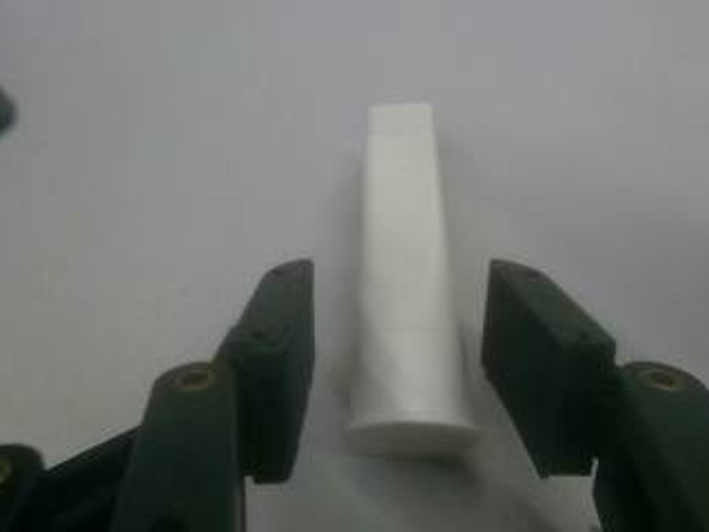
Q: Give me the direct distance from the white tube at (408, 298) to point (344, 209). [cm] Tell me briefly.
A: The distance of the white tube at (408, 298) from point (344, 209) is about 5.2 cm.
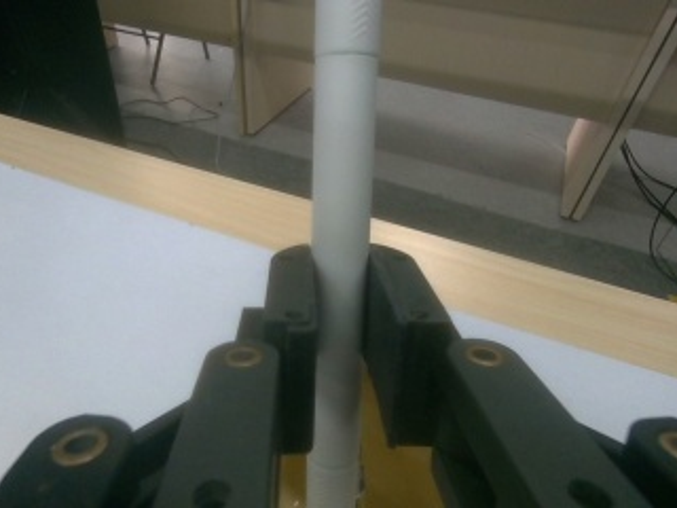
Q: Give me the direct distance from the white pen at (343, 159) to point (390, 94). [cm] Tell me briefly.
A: The distance of the white pen at (343, 159) from point (390, 94) is about 221.7 cm.
